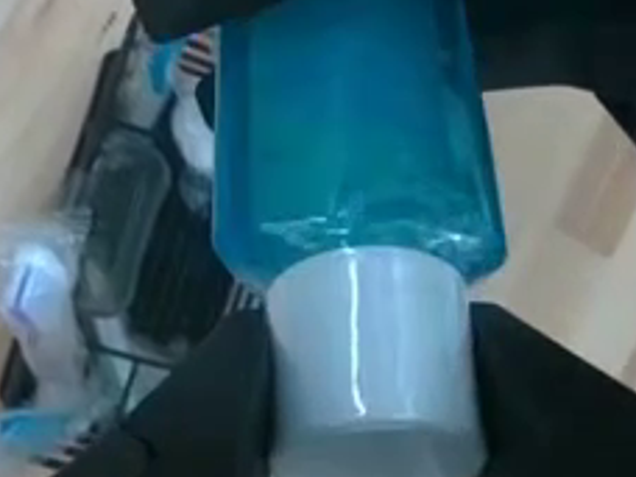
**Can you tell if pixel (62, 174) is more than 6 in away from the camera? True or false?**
True

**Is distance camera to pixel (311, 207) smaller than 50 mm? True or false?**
False

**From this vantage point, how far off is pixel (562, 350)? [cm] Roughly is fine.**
Close to 9 cm.

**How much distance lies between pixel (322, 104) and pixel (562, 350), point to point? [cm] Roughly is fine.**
Roughly 4 cm.

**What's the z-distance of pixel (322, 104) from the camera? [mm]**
Its depth is about 110 mm.

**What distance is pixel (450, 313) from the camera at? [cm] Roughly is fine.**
Its depth is about 10 cm.

